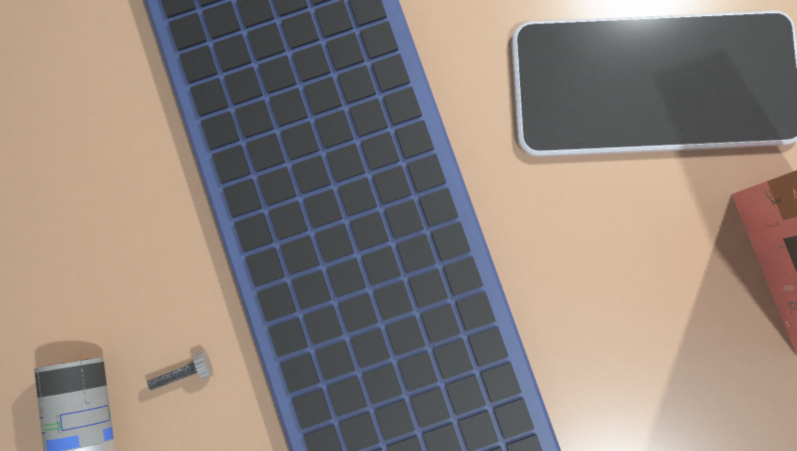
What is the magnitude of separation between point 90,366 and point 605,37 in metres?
0.319

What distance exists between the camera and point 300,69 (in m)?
0.429

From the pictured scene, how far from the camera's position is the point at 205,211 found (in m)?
0.438

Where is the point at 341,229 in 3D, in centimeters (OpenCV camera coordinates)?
(-2.9, 0.2, 41.9)

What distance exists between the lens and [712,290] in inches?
17.02

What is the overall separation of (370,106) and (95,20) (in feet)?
0.536

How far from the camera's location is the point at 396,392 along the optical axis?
1.345ft

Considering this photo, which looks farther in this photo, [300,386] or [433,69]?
[433,69]

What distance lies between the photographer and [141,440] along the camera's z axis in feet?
1.392

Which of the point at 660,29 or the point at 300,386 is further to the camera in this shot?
the point at 660,29

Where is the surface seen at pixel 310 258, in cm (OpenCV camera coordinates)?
(-4.5, 1.7, 41.8)

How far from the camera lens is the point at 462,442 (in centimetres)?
41.0

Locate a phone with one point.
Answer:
(655, 84)

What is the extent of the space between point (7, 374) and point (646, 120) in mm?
365

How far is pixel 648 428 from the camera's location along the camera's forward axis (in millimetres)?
424

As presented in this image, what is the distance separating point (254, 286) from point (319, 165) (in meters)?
0.071

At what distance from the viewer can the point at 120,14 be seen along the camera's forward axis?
45.0 cm
